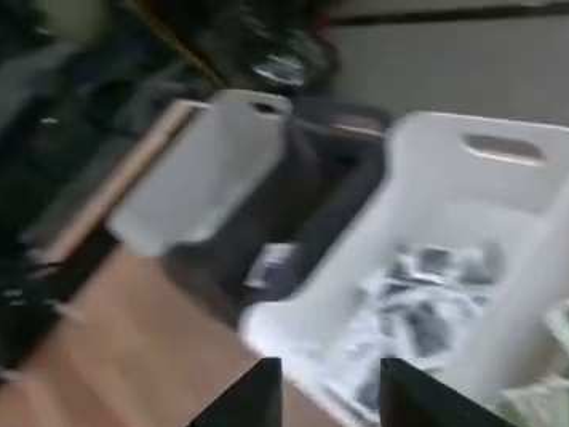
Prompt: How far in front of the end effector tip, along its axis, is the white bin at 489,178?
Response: 25.5 cm

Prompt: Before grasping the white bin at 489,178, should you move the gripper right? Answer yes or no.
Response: yes

